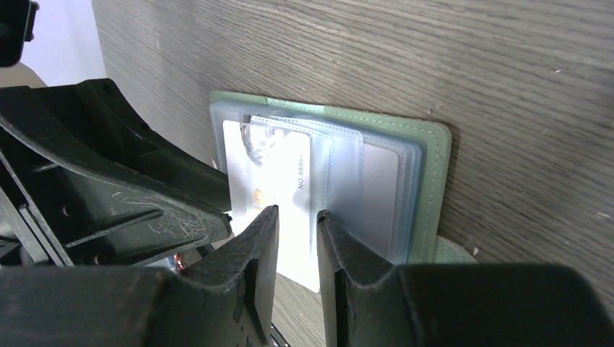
range to the white credit card at <267, 151> from gripper tips (cm)	3.7
